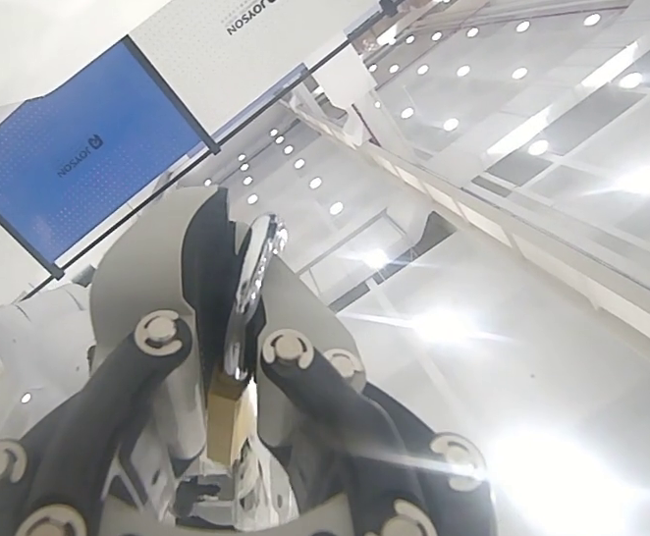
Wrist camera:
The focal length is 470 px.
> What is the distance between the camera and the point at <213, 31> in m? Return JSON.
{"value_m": 2.78}
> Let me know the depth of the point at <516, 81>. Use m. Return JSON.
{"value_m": 6.37}
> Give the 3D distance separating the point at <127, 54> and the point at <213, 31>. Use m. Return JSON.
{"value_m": 0.57}
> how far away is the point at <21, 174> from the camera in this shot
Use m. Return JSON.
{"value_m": 2.92}
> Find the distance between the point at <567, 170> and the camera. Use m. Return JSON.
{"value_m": 5.64}
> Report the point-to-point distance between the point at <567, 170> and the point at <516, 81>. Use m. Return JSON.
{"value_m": 1.52}
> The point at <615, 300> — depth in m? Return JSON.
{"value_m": 5.03}
